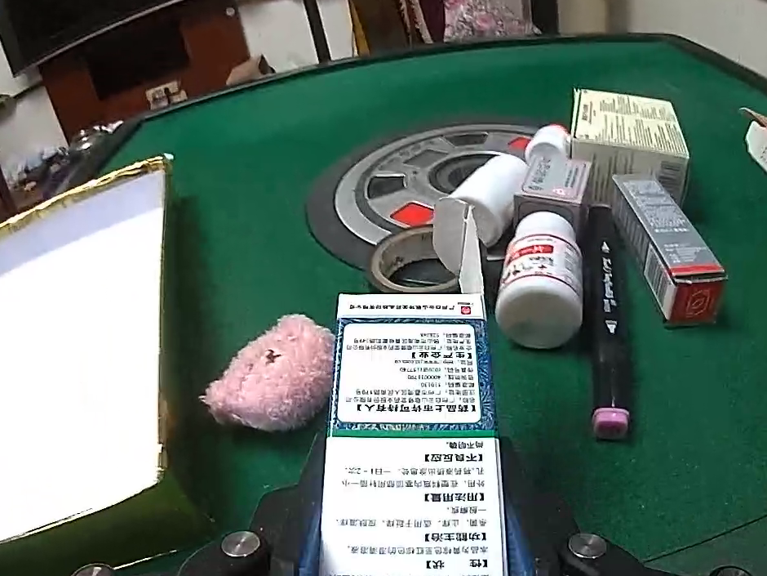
- the white bottle at <540, 295> - width: 3 centimetres
